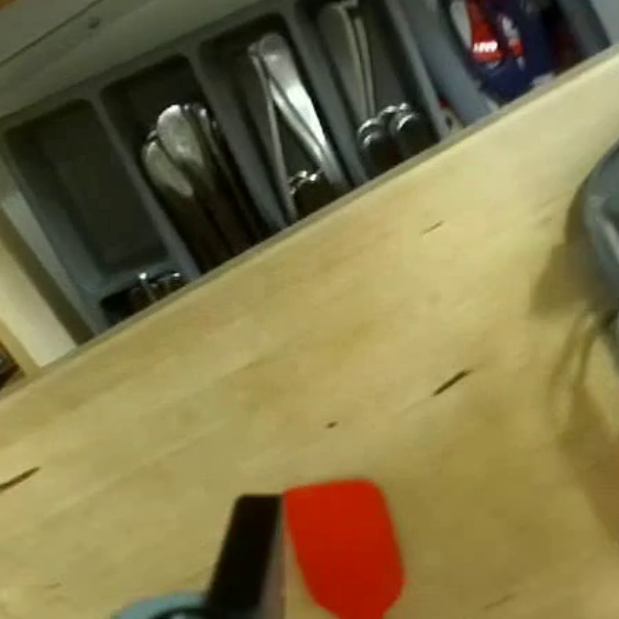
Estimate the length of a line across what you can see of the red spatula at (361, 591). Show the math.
Real size ~ 4.9 cm
Opposite edges: (318, 604), (402, 580)
Size in pixels = sqrt((402 - 318)**2 + (604 - 580)**2) = 87 px
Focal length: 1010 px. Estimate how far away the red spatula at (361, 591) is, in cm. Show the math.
Depth = focal length * real size / size in pixels = 1010 * 4.9 / 87 = 56.9 cm
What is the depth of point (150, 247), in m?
0.660
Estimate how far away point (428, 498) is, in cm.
54.8
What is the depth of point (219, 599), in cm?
12.6
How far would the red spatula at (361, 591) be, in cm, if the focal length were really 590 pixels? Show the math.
Depth = focal length * real size / size in pixels = 590 * 4.9 / 87 = 33.2 cm
